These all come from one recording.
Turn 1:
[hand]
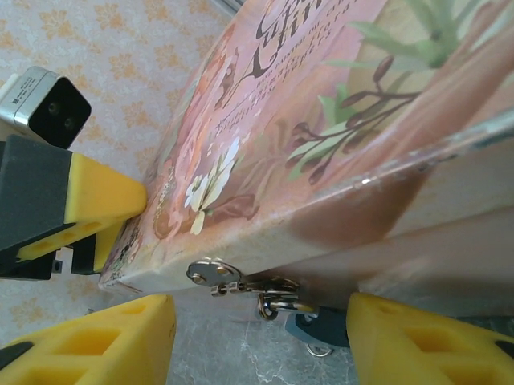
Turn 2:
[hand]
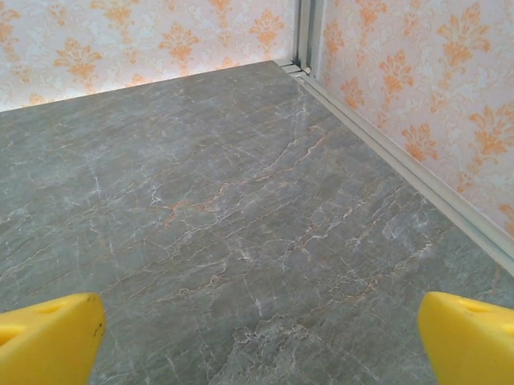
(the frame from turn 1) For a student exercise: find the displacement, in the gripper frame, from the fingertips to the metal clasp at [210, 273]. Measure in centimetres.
left 1.4 centimeters, then up 1.4 centimeters, then back 0.1 centimeters
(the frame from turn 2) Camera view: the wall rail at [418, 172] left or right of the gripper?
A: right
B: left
A
